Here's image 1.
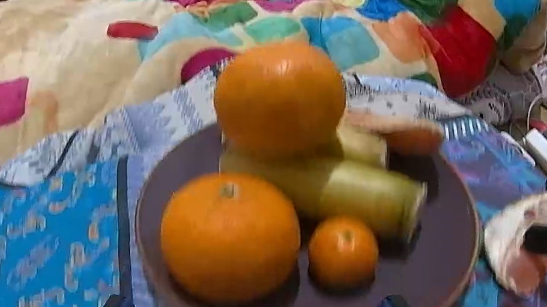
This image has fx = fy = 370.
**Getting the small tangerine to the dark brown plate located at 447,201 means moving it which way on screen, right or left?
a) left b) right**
b

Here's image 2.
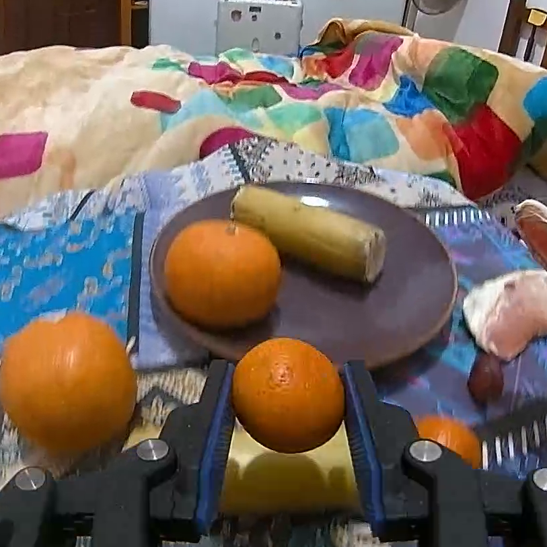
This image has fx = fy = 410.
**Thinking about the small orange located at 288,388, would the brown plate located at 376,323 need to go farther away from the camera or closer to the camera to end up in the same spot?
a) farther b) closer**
b

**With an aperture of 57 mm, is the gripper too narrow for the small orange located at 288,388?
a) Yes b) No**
b

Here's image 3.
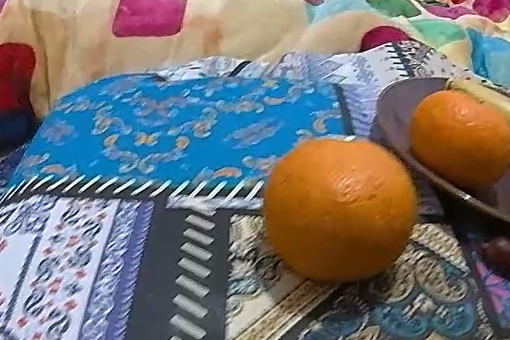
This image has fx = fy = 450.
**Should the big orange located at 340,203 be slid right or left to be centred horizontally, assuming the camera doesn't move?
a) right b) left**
b

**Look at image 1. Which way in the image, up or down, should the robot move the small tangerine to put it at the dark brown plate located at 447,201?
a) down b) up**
b

